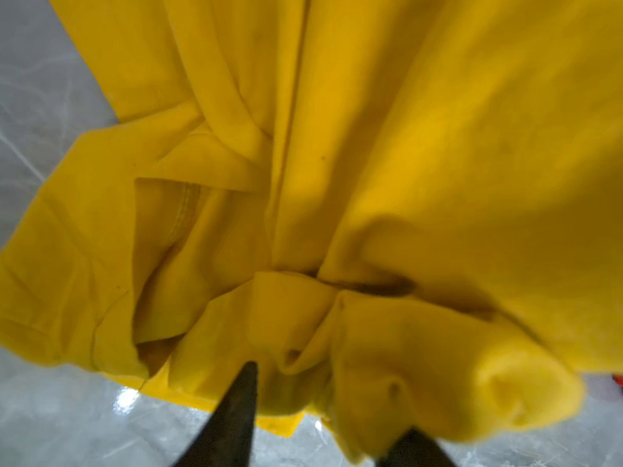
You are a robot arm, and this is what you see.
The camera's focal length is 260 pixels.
- Estimate, in the real 3D scene, the distance from the surface at (135, 101) to the surface at (168, 118). Answer in millimeters. Tell me briefly.
- The estimated distance from the surface at (168, 118) to the surface at (135, 101) is 26 mm.
- Estimate, in the real 3D scene, the distance from the surface at (499, 437) to the surface at (211, 238). Answer in millimeters. Tell me briefly.
- The estimated distance from the surface at (211, 238) to the surface at (499, 437) is 240 mm.
- Estimate, in the real 3D scene, the distance from the surface at (17, 79) to the surface at (137, 116). Answer in millimeters. Tell me briefly.
- The estimated distance from the surface at (137, 116) to the surface at (17, 79) is 49 mm.
